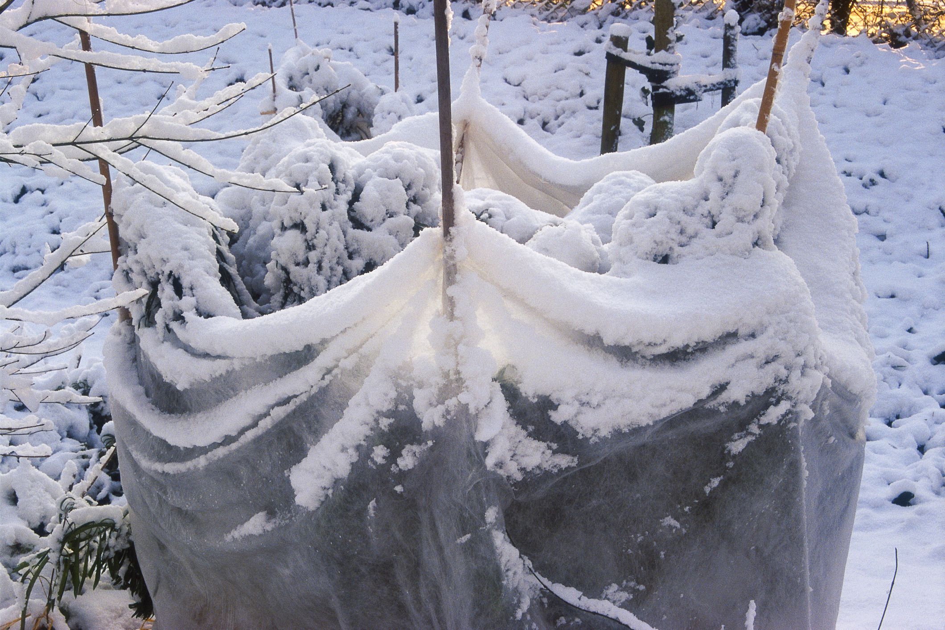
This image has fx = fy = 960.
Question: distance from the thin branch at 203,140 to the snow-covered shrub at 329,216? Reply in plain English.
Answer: My estimate is 45 centimeters.

